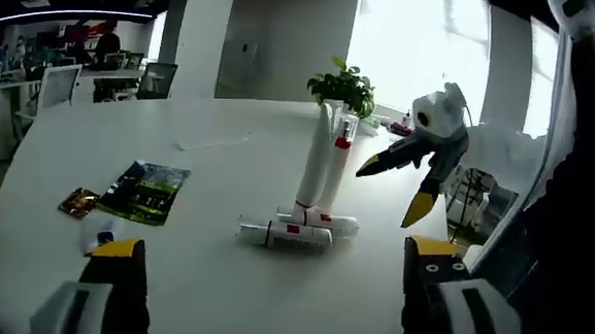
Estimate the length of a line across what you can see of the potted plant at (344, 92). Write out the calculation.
Actual span ≈ 31.8 cm
Opposite edges: (326, 73), (367, 116)
Span in pixels = √((367 - 326)² + (116 - 73)²) = 59 px
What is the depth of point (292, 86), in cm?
299.1
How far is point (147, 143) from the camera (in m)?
0.456
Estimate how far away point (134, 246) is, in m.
0.081
